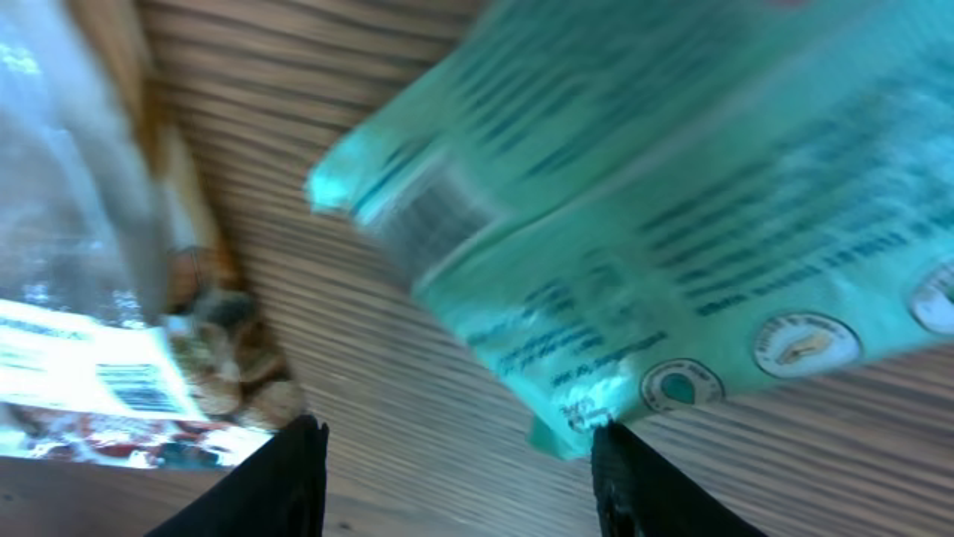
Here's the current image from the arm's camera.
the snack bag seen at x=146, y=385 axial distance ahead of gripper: 21 mm
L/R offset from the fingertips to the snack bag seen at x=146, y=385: 79 mm to the left
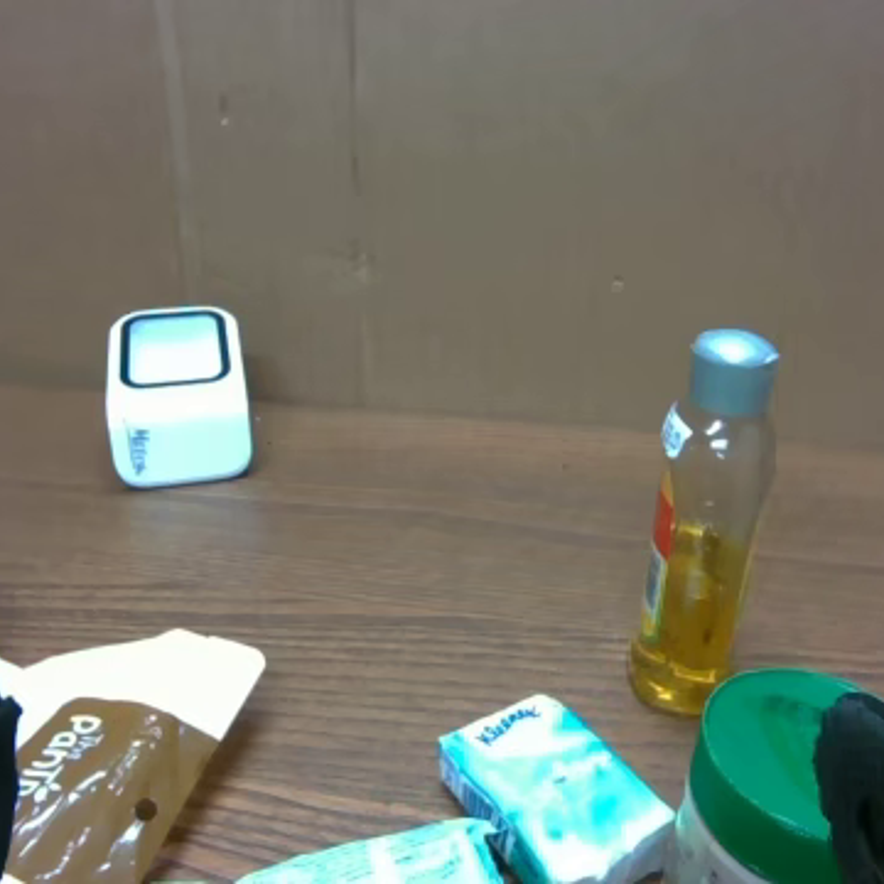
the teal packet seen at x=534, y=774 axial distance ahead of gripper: 136 mm
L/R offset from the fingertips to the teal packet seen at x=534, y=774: 33 mm to the right
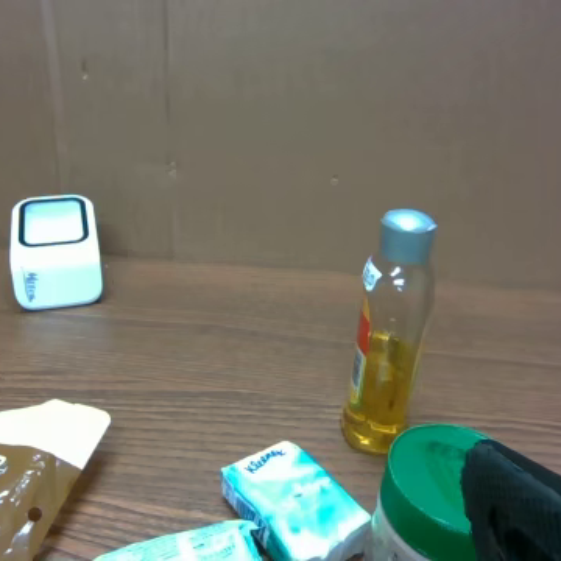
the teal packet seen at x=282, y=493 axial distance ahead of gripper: 135 mm
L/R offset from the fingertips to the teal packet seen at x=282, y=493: 33 mm to the right
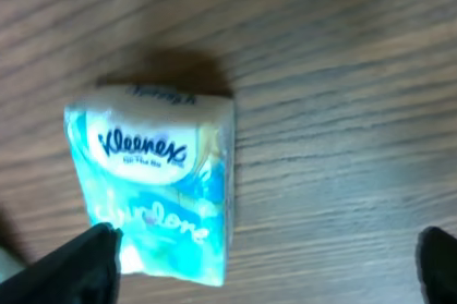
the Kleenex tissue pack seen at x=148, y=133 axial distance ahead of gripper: 24 mm
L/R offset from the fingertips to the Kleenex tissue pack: 40 mm to the left
